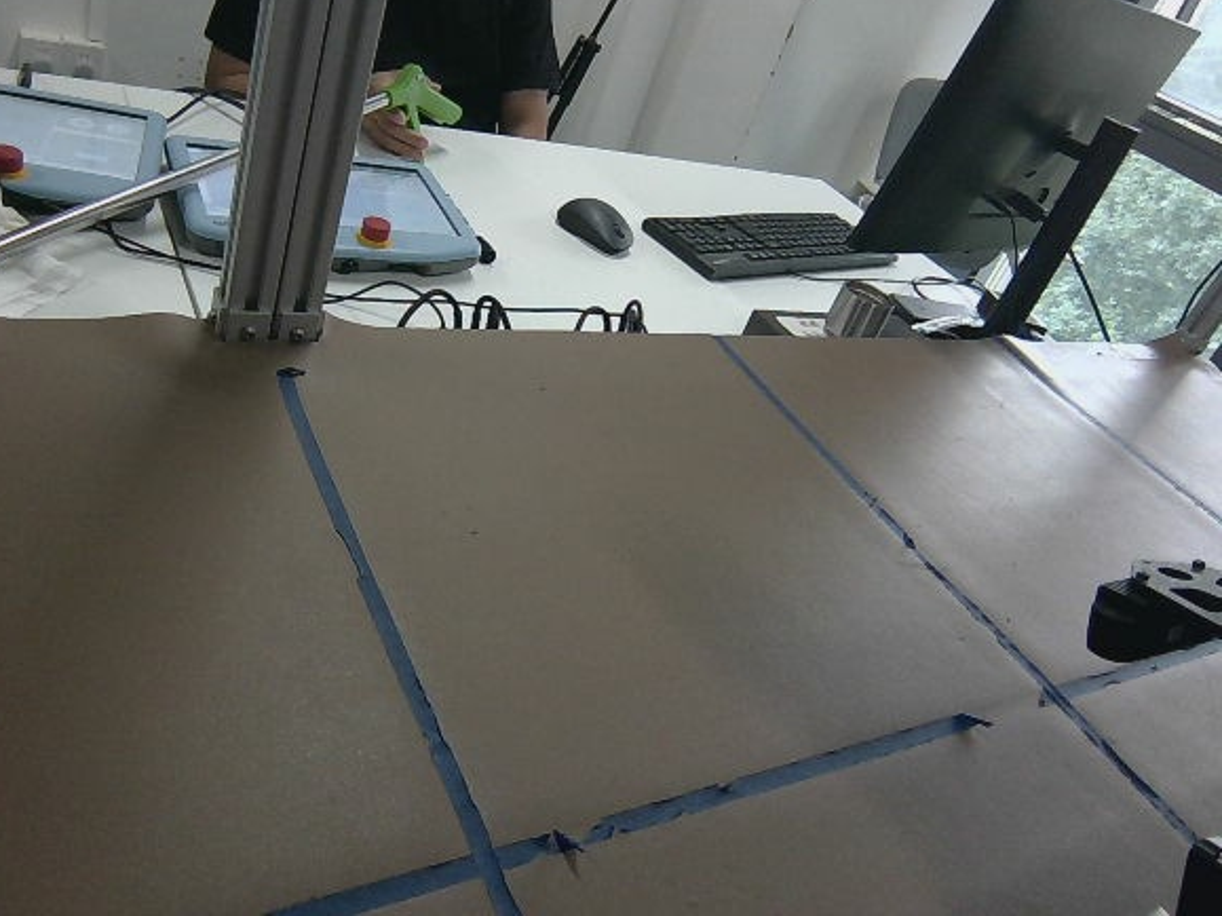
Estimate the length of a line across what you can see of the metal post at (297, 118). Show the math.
True span ≈ 6.1 cm
Opposite edges: (250, 111), (357, 128)
Span in pixels = √((357 − 250)² + (128 − 111)²) = 108 px
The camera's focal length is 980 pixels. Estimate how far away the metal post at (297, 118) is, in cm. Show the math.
Distance = focal length × true span ÷ span in pixels = 980 × 6.1 ÷ 108 = 55.4 cm
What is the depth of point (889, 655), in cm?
58.7
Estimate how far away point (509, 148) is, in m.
1.405
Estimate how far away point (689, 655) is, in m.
0.535
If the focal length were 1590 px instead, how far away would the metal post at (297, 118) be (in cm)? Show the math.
Distance = focal length × true span ÷ span in pixels = 1590 × 6.1 ÷ 108 = 89.8 cm
